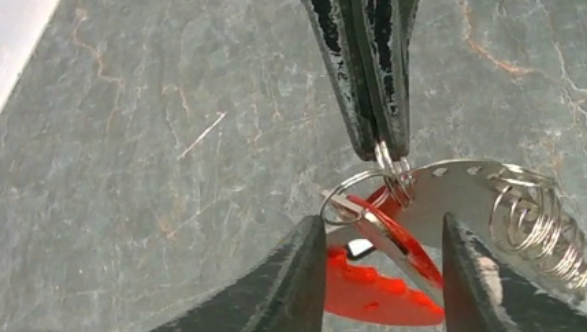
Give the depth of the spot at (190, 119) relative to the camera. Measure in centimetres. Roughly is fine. ~65 cm.
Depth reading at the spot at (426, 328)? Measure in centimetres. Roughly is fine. ~43 cm.
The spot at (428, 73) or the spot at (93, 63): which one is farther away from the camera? The spot at (93, 63).
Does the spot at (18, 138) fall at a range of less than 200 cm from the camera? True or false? True.
